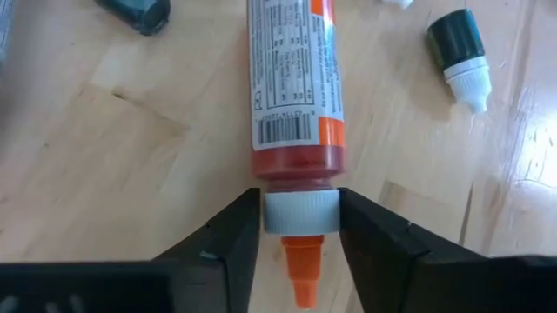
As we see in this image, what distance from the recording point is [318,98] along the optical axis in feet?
0.306

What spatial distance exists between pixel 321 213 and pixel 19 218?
10.6 cm

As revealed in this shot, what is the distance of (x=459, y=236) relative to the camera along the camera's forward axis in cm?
13.1

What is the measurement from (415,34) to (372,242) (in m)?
0.116

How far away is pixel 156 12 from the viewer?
0.111 m

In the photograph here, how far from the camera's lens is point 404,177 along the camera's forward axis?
0.428 ft

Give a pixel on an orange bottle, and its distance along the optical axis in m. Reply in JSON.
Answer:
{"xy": [292, 83], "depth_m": 0.092}

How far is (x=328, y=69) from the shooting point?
0.320ft

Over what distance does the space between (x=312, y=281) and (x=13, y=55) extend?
0.140 meters

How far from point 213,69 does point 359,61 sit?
0.068m

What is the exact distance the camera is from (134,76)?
4.52 inches

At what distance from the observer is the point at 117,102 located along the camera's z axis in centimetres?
11.2

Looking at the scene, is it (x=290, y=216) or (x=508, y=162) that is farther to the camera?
(x=508, y=162)

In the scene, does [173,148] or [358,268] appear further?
[173,148]

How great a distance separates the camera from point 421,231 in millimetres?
72

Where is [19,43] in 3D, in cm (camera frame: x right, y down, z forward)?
(-9.9, -4.3, 10.9)

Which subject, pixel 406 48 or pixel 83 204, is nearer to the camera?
pixel 83 204

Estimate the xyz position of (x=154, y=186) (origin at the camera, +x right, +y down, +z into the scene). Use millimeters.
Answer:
(-47, 12, 110)
